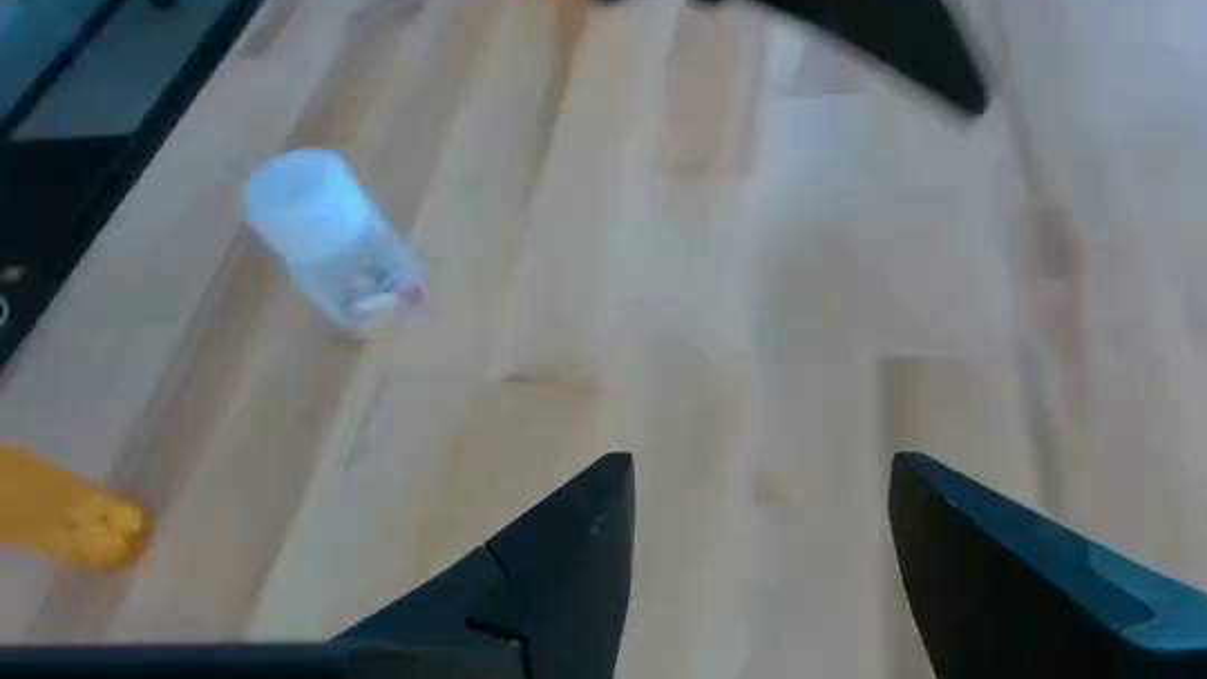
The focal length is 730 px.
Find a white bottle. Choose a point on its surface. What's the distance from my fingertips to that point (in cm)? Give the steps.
Where the fingertips would meet: pixel (783, 501), depth ~ 10.9 cm
White bottle: pixel (316, 217), depth ~ 21.4 cm
Ahead = object depth - fingertip depth = 21.4 - 10.9 = 10.5 cm
Right of the fingertips ~ -12.7 cm
Down from the fingertips ~ -6.6 cm
Total distance = sqrt(ahead**2 + right**2 + down**2) = sqrt(10.5**2 + (-12.7)**2 + (-6.6)**2) = 17.8 cm
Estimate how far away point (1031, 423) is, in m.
0.211
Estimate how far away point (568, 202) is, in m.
0.281
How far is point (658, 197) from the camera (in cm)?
27.7
